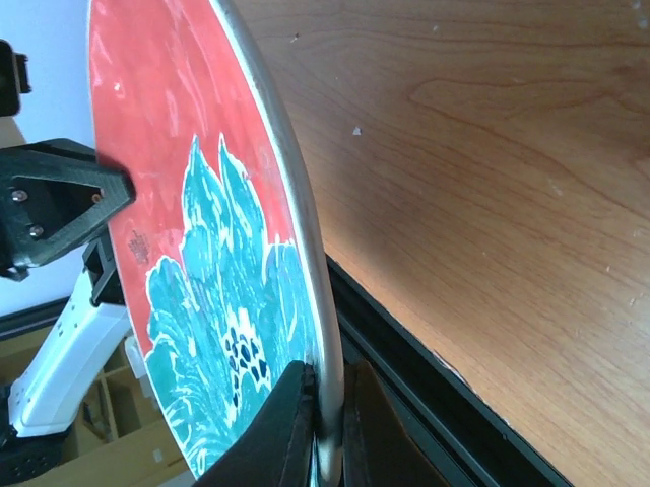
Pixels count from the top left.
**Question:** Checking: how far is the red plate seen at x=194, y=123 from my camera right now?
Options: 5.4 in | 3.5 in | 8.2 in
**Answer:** 5.4 in

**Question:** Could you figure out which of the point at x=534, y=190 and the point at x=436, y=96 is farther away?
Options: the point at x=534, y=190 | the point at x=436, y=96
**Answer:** the point at x=436, y=96

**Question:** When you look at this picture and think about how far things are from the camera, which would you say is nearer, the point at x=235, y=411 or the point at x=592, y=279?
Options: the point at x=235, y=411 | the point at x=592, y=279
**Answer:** the point at x=592, y=279

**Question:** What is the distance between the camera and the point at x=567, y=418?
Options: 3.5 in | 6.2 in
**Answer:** 6.2 in

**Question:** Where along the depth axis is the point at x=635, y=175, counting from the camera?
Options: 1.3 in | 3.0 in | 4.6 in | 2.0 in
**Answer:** 4.6 in

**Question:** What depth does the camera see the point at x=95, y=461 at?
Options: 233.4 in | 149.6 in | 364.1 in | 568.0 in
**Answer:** 149.6 in

